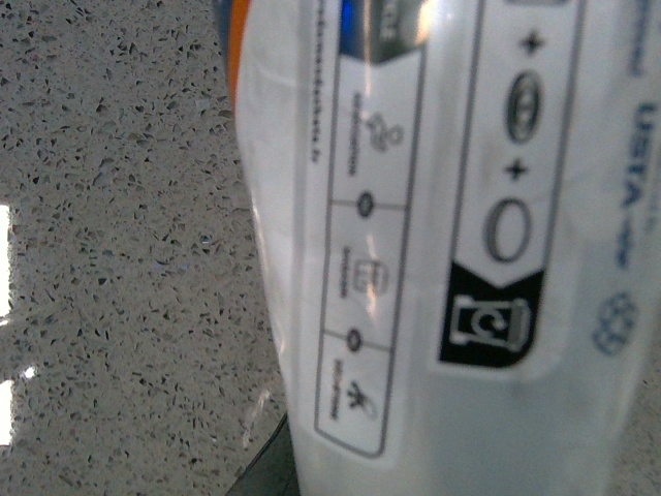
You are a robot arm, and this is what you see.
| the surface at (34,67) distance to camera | 11.9cm |
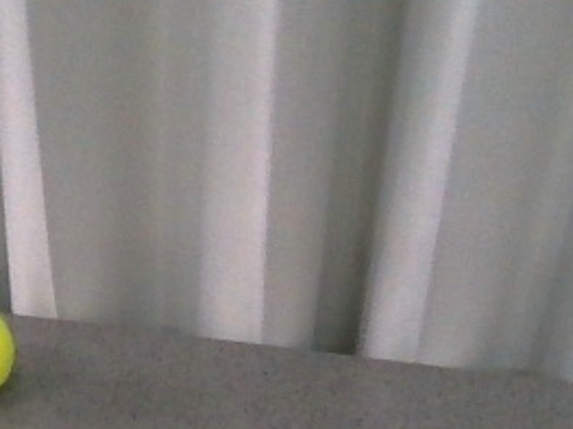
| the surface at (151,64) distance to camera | 60.6cm |
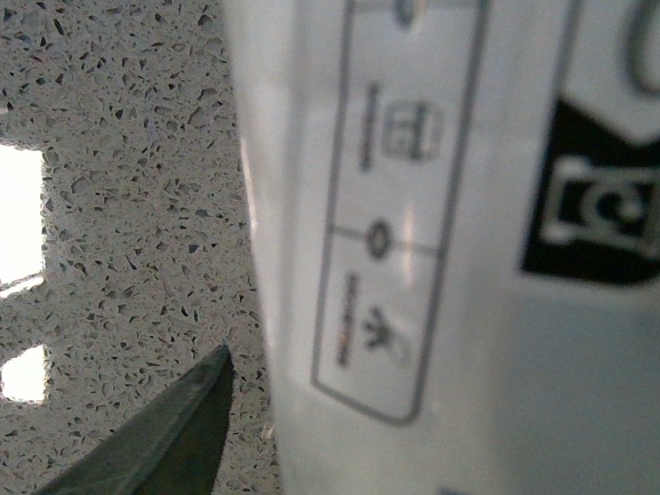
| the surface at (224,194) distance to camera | 11.5cm |
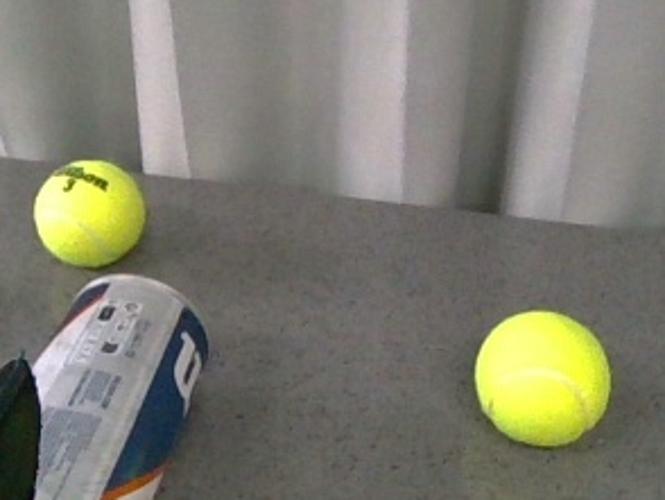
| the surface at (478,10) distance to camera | 59.9cm |
